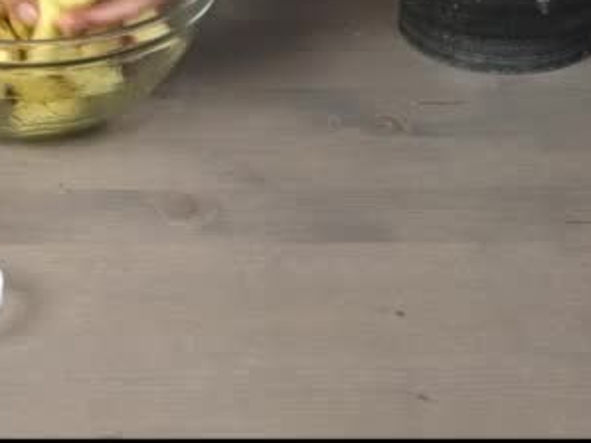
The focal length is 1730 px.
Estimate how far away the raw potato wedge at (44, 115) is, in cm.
107.4
